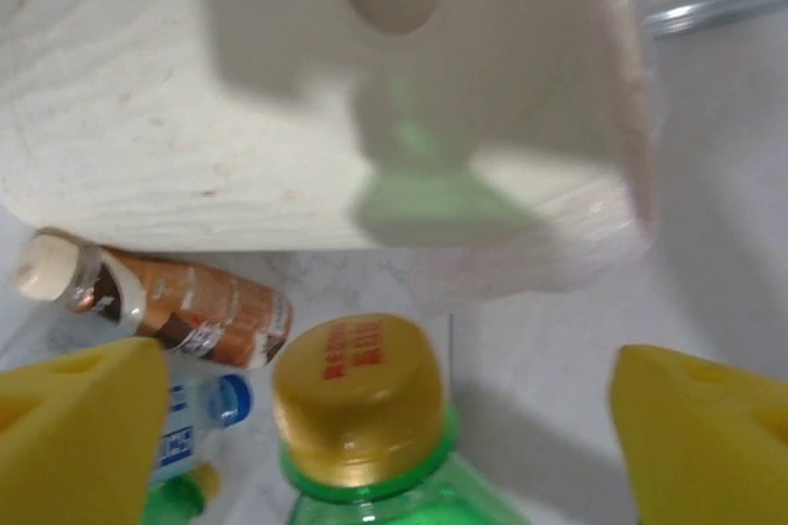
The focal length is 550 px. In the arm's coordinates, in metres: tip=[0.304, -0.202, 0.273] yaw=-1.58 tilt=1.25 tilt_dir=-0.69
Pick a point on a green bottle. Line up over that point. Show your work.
Green bottle: at (367, 426)
Going straight down, the gripper lands at: (388, 370)
Offset right in the image ≈ -0.009 m
Offset up in the image ≈ -0.009 m
Image right, in the arm's axes = (cos(yaw), sin(yaw)) = (cos(-1.58), sin(-1.58)) = (-0.009, -1.000)
Image up, in the arm's axes = (-sin(yaw), cos(yaw)) = (1.000, -0.009)
Move = offset right · image right + offset up · image up = -0.009 · (-0.009, -1.000) + (-0.009) · (1.000, -0.009) = (-0.009, 0.009) m
Target = tip + move = (0.304, -0.202) + (-0.009, 0.009) = (0.295, -0.193) m
Distance to move = √((-0.009)² + 0.009²) = 0.013 m
Already lined up (within 0.02 m)? 0.013 < 0.02, so yes
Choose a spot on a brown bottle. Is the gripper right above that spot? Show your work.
Brown bottle: at (212, 314)
Going straight down, the gripper lands at: (388, 370)
Offset right in the image ≈ 0.156 m (measured parallel to the ground, though from here the point appears left of the landing spot)
Offset up in the image ≈ 0.033 m
Image right, in the arm's axes = (cos(yaw), sin(yaw)) = (cos(-1.58), sin(-1.58)) = (-0.009, -1.000)
Image up, in the arm's axes = (-sin(yaw), cos(yaw)) = (1.000, -0.009)
Move = offset right · image right + offset up · image up = 0.156 · (-0.009, -1.000) + 0.033 · (1.000, -0.009) = (0.032, -0.156) m
Target = tip + move = (0.304, -0.202) + (0.032, -0.156) = (0.336, -0.358) m
Distance to move = √(0.032² + (-0.156)²) = 0.159 m
Lined up (within 0.02 m)? 0.159 ≥ 0.02, so no
